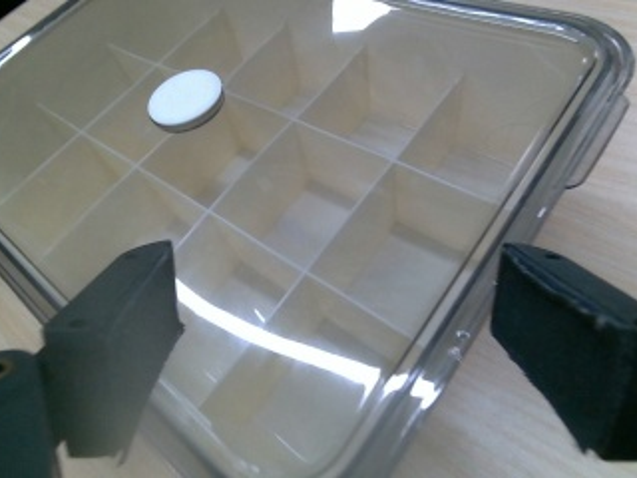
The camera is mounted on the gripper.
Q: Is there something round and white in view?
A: Yes, there is a round white disc on the container's lid.
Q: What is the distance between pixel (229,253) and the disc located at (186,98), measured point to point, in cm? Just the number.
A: 7.6
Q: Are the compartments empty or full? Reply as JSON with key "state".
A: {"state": "empty"}
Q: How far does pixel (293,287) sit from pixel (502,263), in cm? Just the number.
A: 8.9
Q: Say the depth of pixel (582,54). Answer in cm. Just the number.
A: 16.9
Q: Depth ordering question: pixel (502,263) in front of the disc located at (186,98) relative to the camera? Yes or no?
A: yes
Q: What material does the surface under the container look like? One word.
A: Wood
